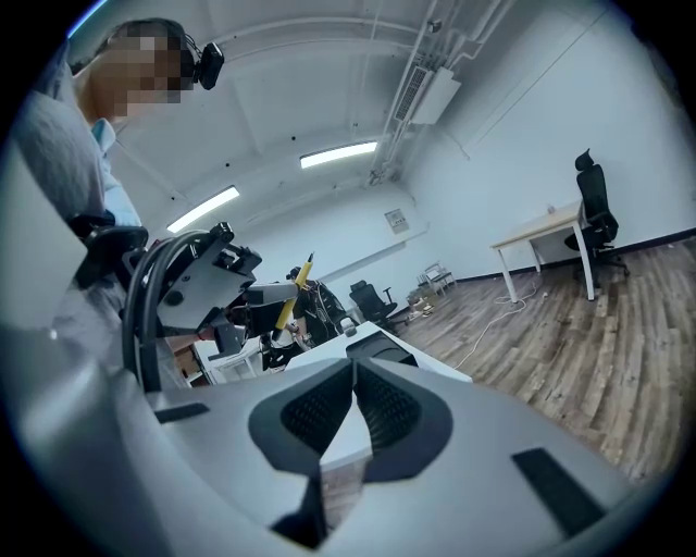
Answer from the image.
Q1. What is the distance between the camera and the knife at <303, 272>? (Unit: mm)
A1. 258 millimeters

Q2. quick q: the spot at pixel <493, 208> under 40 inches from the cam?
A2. nope

